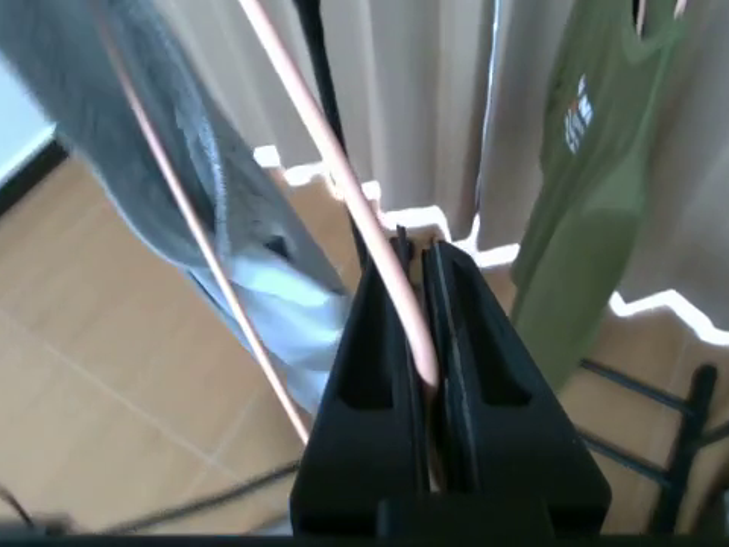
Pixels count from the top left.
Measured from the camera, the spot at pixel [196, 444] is forty-four inches away.
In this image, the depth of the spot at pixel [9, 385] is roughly fifty inches.
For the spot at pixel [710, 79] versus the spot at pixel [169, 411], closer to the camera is the spot at pixel [710, 79].
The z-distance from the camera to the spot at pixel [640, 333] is forty-one inches.
